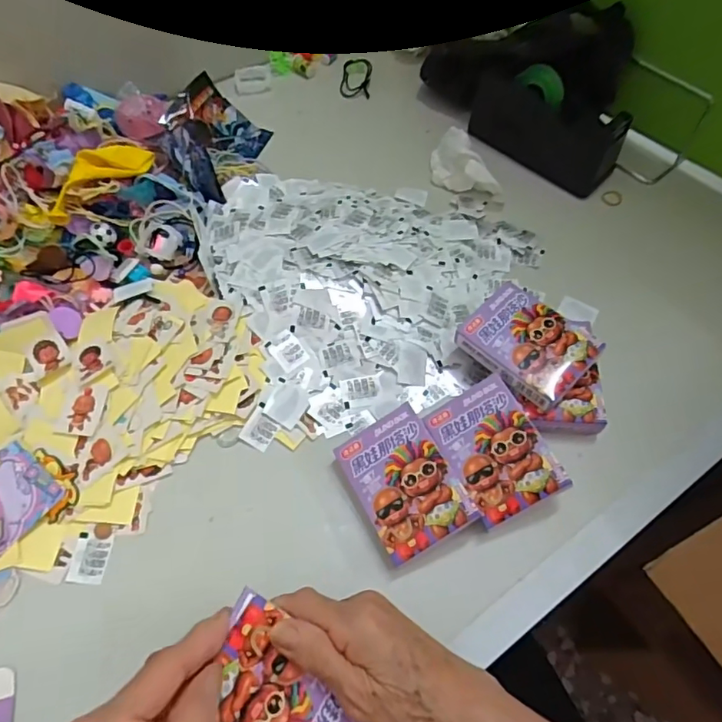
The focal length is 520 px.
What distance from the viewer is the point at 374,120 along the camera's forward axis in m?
0.592

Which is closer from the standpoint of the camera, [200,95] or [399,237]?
[399,237]

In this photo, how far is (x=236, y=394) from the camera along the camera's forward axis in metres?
0.403

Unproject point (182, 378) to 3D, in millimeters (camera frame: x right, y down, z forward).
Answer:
(-137, 13, 401)

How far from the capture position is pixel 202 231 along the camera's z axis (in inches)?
18.98

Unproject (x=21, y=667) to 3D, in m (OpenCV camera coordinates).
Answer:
(-0.212, 0.191, 0.325)

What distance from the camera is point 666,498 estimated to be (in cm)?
37.6

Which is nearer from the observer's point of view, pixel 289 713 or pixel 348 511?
pixel 289 713

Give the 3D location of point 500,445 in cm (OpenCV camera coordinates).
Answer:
(9.8, 5.9, 36.5)

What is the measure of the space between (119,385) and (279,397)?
0.395 ft

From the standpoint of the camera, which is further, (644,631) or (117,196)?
(644,631)

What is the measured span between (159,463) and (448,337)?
0.807 feet

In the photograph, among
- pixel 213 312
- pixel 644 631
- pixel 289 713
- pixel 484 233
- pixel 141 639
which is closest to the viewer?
pixel 289 713

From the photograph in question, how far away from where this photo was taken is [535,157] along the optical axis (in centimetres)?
52.4

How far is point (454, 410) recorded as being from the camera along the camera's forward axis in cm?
38.3

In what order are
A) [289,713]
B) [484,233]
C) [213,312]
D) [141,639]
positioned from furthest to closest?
[484,233] > [213,312] > [141,639] > [289,713]

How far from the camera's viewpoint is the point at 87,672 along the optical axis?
329 millimetres

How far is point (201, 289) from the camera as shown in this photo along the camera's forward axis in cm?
45.6

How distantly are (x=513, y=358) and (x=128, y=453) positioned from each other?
0.954 feet

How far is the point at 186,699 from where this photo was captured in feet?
0.794

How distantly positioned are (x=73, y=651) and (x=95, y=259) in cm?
30.7

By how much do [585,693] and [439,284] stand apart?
80.7cm

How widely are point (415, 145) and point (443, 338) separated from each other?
0.254m
